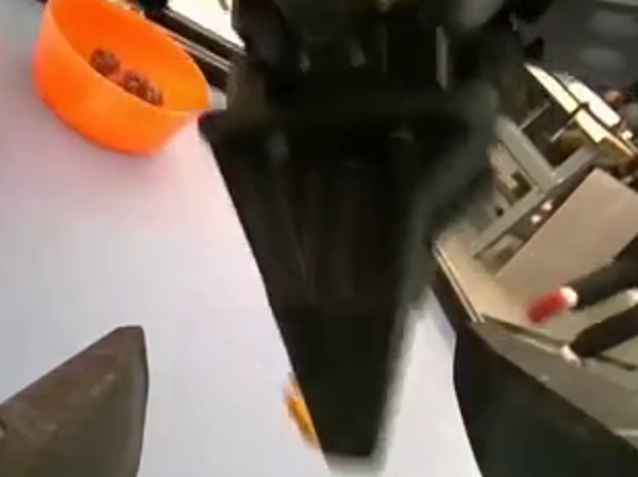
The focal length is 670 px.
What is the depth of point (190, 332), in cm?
35.3
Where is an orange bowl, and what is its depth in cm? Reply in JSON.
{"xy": [89, 23], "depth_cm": 45.7}
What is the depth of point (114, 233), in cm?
37.1
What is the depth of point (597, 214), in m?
2.624
